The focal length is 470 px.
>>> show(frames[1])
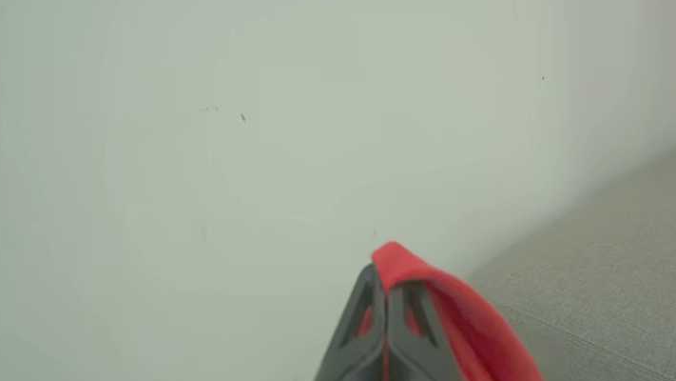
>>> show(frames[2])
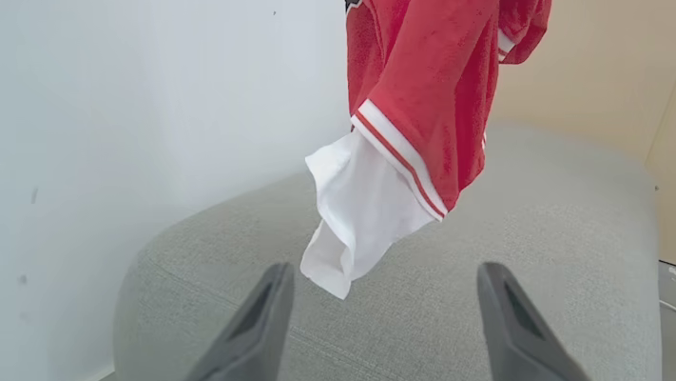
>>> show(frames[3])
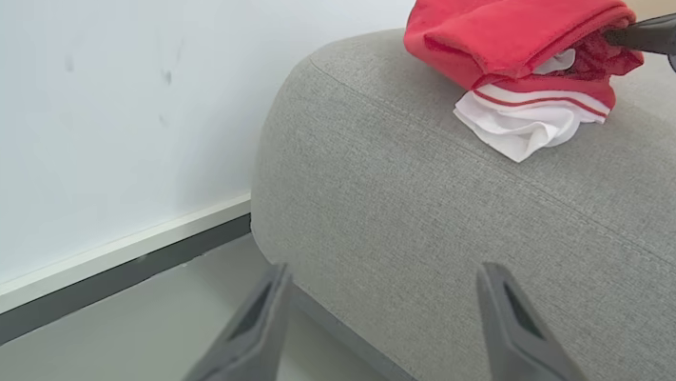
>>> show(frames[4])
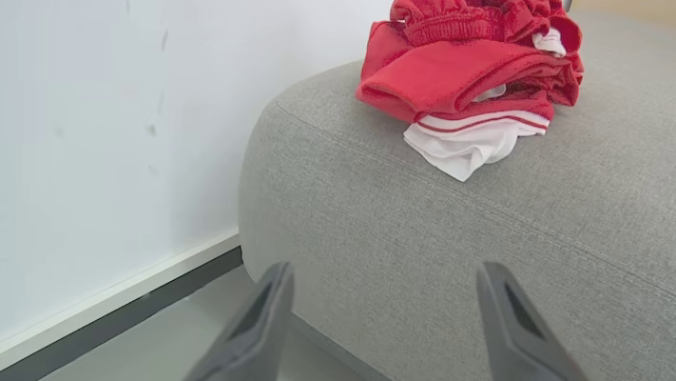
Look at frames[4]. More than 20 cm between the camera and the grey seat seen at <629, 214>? Yes.
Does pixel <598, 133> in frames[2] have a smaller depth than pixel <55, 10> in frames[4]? No.
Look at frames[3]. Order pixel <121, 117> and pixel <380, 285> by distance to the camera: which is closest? Pixel <380, 285>.
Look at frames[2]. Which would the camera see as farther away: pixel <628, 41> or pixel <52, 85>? Pixel <628, 41>.
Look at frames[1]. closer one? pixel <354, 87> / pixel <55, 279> Pixel <55, 279>.
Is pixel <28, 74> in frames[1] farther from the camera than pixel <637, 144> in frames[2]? No.
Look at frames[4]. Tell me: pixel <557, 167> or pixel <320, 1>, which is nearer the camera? Pixel <557, 167>.
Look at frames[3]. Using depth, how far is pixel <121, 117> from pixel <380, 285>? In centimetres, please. Approx. 30.4 cm.
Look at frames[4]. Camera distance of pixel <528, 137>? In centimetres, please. Approx. 39.8 cm.
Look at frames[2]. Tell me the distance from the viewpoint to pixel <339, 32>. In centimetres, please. Approx. 90.3 cm.
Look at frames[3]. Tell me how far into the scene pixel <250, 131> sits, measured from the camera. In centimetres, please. Approx. 61.5 cm.
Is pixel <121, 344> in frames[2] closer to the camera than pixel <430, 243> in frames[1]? Yes.
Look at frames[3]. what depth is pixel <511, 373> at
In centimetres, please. Approx. 8.6 cm.
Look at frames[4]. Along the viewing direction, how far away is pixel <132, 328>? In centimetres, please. Approx. 60.0 cm.
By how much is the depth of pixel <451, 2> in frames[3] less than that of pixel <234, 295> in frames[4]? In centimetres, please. 28.4 cm.
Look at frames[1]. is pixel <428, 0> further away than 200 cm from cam No.
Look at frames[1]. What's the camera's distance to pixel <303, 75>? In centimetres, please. Approx. 60.8 cm.
